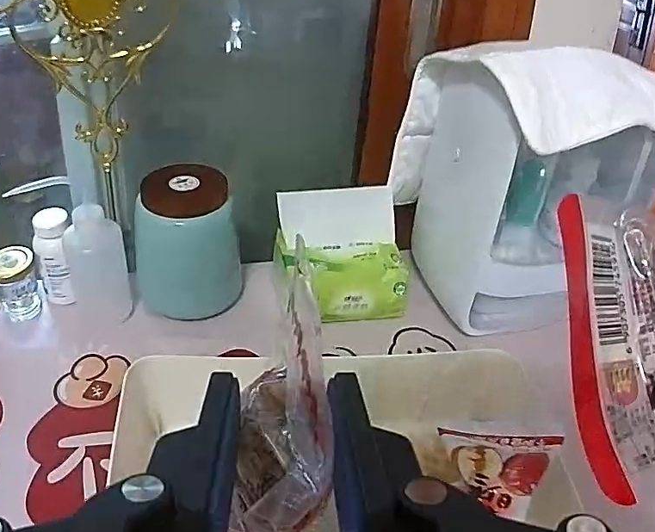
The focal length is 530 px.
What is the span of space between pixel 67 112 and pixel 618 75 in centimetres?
54.8

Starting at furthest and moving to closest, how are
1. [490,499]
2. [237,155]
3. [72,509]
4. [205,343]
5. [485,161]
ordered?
[237,155] > [205,343] > [485,161] > [72,509] > [490,499]

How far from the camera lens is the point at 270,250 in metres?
0.662

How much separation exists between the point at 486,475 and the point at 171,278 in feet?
1.101

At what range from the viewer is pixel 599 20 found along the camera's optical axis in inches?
22.00

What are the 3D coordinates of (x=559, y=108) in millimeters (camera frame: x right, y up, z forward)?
(194, 128, 396)

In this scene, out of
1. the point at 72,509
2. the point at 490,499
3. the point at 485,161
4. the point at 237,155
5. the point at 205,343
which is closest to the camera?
the point at 490,499

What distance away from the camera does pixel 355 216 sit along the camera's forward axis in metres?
0.550

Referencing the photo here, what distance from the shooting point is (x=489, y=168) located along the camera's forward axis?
1.458 ft

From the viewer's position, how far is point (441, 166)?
1.708 ft

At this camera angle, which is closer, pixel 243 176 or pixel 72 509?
pixel 72 509

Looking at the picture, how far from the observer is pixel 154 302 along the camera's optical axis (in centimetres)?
51.5

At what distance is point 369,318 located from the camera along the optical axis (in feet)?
1.818

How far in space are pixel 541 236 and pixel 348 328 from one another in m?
0.220

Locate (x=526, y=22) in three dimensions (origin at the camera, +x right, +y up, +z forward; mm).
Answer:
(232, 273, 528)

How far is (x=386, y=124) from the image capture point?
1.912 feet

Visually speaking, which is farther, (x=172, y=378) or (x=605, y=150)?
(x=605, y=150)

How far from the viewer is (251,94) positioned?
1.756 ft

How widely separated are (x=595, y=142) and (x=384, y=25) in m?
0.246

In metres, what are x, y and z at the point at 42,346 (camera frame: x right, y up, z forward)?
(-0.283, -0.082, 0.470)

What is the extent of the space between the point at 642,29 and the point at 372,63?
2.465 m

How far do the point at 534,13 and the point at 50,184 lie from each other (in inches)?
22.79

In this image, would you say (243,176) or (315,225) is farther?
(243,176)
